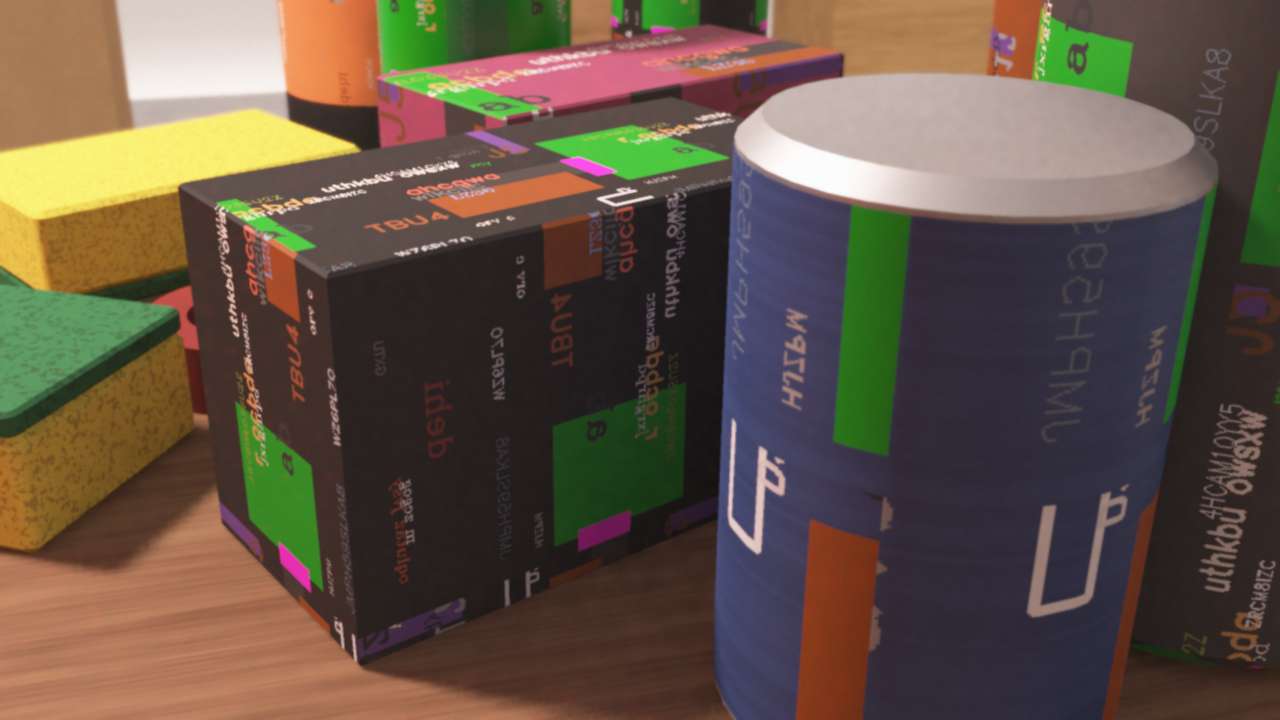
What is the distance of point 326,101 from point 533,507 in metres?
0.28

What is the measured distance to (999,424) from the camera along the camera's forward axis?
195 mm

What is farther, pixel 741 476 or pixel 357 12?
pixel 357 12

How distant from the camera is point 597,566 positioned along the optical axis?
295 mm

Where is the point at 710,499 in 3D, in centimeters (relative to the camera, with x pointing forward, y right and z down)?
(31.1, 1.6, 3.2)

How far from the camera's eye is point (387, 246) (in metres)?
0.24

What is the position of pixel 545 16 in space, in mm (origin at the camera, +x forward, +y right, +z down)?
(424, -29, -107)

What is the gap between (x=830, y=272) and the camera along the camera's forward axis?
0.20 meters

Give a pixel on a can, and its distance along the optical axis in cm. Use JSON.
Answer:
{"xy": [947, 394], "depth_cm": 19.4}

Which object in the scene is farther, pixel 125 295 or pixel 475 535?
pixel 125 295

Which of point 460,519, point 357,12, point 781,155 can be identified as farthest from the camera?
point 357,12

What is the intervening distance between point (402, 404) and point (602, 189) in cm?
6.2

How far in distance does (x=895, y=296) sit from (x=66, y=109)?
2.97m

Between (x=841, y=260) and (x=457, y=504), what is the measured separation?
10.4cm

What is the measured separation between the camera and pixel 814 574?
0.707 feet

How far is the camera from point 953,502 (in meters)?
0.20

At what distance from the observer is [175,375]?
340mm

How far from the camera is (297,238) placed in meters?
0.25
